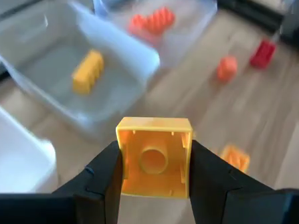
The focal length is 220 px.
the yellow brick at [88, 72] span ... 73 mm.
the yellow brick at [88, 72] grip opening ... 36 mm.
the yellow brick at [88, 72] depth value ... 319 mm.
